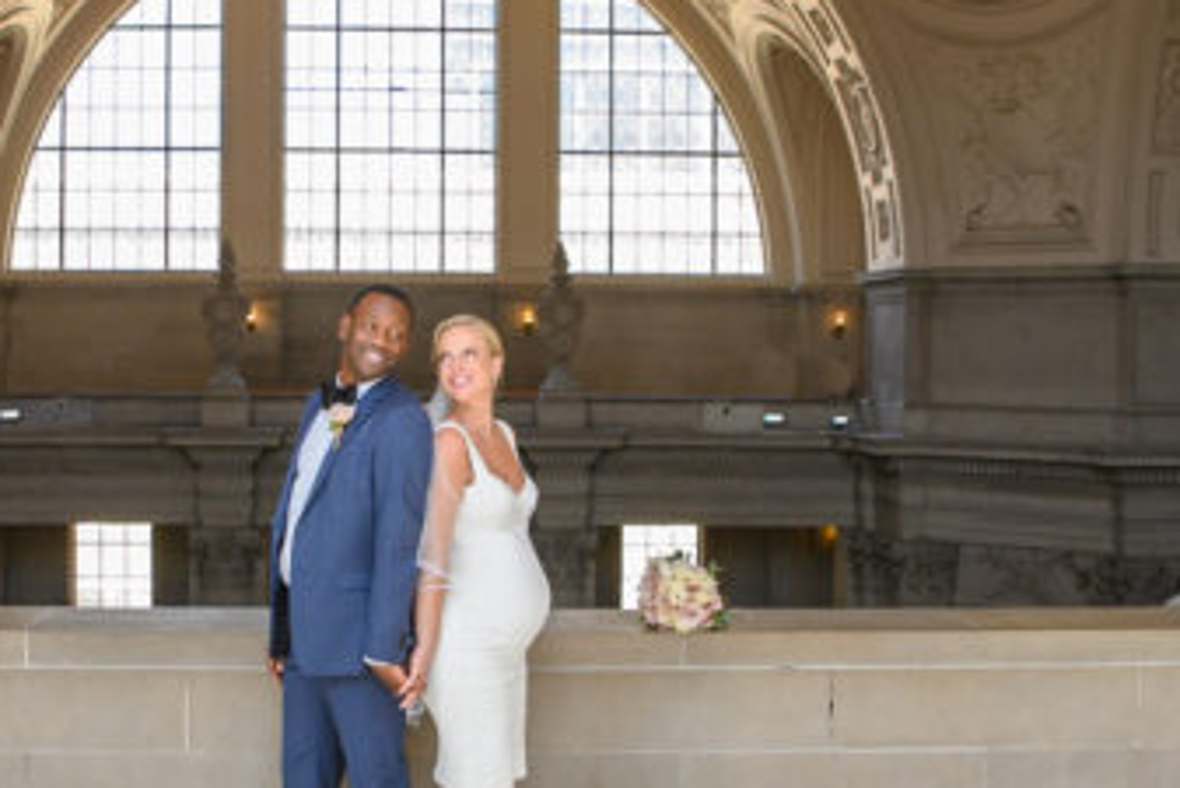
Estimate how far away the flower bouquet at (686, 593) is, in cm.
551.6
